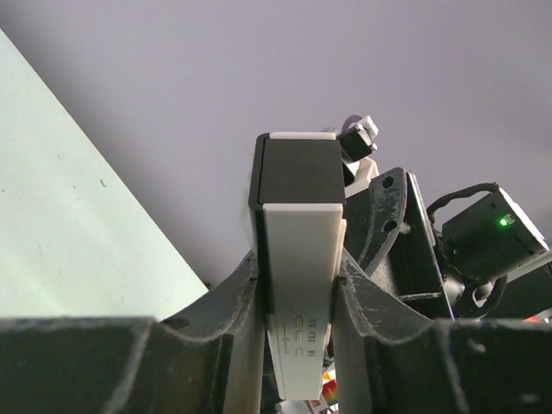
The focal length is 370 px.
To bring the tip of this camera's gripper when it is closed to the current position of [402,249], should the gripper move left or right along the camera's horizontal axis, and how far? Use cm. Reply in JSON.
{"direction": "right", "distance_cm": 6.2}

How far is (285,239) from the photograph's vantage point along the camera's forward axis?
9.1 cm

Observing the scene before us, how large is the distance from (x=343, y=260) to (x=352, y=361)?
4.7 centimetres

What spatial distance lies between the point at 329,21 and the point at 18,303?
0.628 m

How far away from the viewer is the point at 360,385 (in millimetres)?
65

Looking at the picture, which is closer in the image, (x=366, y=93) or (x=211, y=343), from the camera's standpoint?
(x=211, y=343)

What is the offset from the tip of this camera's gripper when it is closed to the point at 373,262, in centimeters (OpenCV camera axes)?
(3.9, 0.9, 3.7)

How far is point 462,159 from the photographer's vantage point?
0.722 m

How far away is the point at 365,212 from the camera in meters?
0.235

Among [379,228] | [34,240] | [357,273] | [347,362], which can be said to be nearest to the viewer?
[347,362]

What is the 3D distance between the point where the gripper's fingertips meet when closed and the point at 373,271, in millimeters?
53

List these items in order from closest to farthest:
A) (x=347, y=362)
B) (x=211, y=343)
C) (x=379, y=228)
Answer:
1. (x=211, y=343)
2. (x=347, y=362)
3. (x=379, y=228)

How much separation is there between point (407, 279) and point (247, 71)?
1.947 ft

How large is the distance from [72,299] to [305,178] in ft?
1.574

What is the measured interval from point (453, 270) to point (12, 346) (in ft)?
0.921

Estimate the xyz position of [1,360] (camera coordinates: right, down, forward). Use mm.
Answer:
(-24, 13, 34)

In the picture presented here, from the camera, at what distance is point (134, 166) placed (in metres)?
0.764

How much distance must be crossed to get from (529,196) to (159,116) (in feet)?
2.525

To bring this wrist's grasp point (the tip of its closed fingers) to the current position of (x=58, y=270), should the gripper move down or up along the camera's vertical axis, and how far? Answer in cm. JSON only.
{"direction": "down", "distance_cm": 6.0}

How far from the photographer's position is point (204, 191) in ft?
2.538

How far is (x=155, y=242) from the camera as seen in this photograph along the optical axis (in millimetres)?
705

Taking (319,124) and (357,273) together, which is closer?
(357,273)

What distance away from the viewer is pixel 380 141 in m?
0.722

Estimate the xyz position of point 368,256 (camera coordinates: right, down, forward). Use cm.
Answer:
(5.0, 2.6, 19.4)

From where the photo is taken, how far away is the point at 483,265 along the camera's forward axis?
9.86 inches

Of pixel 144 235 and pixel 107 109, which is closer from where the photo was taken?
pixel 144 235

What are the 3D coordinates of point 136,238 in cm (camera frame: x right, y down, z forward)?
(-23.8, 5.4, 65.9)
